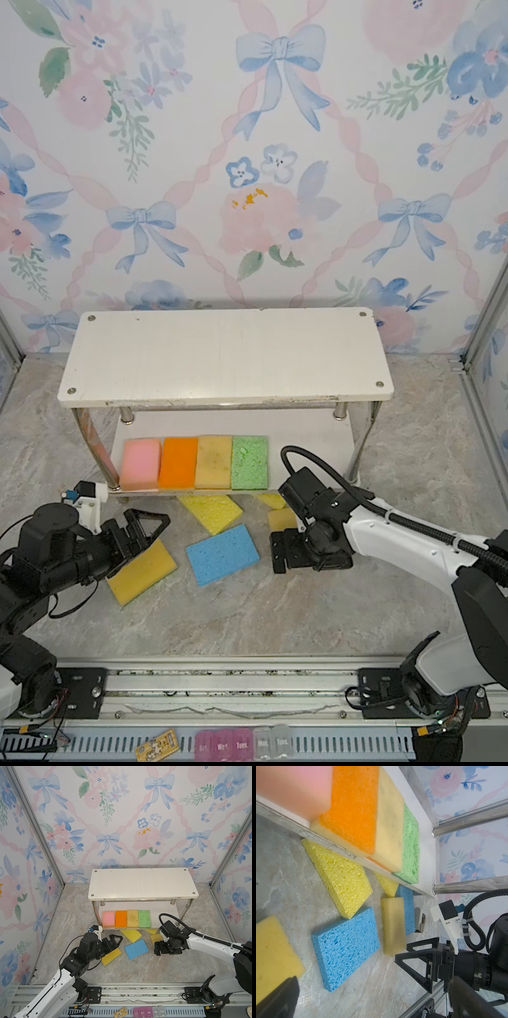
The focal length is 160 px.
**Guess how far the spot at pixel x=405, y=870 is from the lens. I need it in mm. A rough figure will do. Use a full sentence.**
In camera coordinates, the spot at pixel x=405, y=870 has a depth of 251mm.

**Work out how far the spot at pixel x=297, y=841 is from the camera's viewpoint. I need it in mm. A rough figure will do. Use a full sentence.**
The z-distance from the camera to the spot at pixel x=297, y=841 is 191mm.

**How far does the camera sit from the spot at pixel x=289, y=930 in mm? A rough figure will do. Tell me briefly.**
The depth of the spot at pixel x=289, y=930 is 176mm.

**For the spot at pixel x=387, y=808 and the spot at pixel x=418, y=986, which is farther from the camera? Use a full sentence.**
Of the spot at pixel x=387, y=808 and the spot at pixel x=418, y=986, the one with the larger depth is the spot at pixel x=418, y=986.

**Which object has the greater depth, the spot at pixel x=446, y=861 or the spot at pixel x=427, y=994? Use a full sentence.**
Comparing the spot at pixel x=427, y=994 and the spot at pixel x=446, y=861, the more distant object is the spot at pixel x=446, y=861.

**How far apart, point to point, are the spot at pixel x=297, y=841 and the spot at pixel x=427, y=994 in mm? A rough figure will do. Use a full sentence.**
The real-world distance between the spot at pixel x=297, y=841 and the spot at pixel x=427, y=994 is approximately 554mm.

**Distance, the spot at pixel x=289, y=930 to the spot at pixel x=387, y=808 in mm? A rough figure will do. Use a full sentence.**
Taking depth into account, the spot at pixel x=289, y=930 and the spot at pixel x=387, y=808 are 189mm apart.

